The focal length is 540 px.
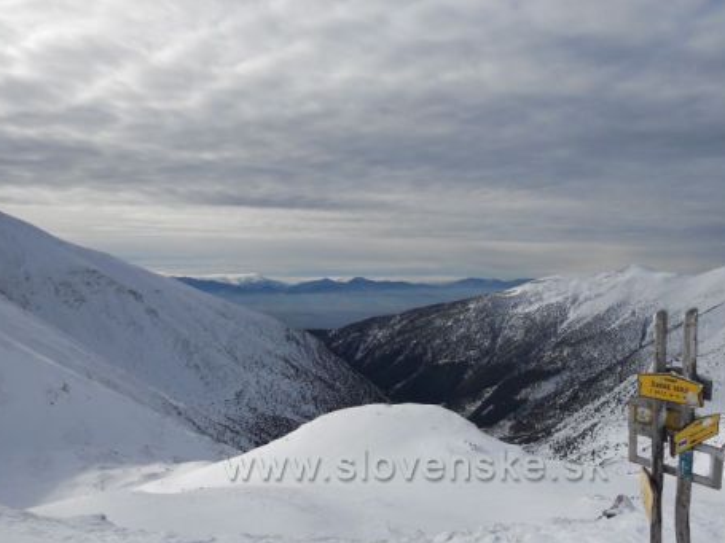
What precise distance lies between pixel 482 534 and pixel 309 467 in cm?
1582

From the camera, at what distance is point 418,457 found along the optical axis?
25.1 metres

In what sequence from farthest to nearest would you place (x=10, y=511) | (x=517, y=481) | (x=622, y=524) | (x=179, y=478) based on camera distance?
(x=179, y=478), (x=517, y=481), (x=10, y=511), (x=622, y=524)

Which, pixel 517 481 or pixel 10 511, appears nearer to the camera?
pixel 10 511

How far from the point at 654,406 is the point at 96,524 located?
1163 cm

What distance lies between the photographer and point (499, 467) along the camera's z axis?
22.8m

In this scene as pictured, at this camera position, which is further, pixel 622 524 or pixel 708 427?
pixel 622 524

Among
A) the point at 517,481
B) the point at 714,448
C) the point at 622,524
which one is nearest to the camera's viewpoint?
the point at 714,448

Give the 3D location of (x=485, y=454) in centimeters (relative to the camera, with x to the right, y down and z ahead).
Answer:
(589, 877, 2523)

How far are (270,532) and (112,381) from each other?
199 ft

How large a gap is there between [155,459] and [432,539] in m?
39.4

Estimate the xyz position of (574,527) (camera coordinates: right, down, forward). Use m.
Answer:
(4.00, 4.85, 9.82)

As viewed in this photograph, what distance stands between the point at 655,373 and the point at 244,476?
70.7 feet

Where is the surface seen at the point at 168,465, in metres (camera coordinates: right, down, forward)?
(-13.38, 13.72, 39.45)

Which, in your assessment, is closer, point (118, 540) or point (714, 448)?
point (714, 448)

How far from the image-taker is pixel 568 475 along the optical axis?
22265mm

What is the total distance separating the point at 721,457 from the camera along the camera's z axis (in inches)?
264

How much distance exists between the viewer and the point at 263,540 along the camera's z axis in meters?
11.1

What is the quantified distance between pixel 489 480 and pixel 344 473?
6.06m

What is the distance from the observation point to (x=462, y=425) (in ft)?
98.1

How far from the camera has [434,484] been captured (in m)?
20.5

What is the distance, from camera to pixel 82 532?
37.1 feet

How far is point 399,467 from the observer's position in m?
23.7
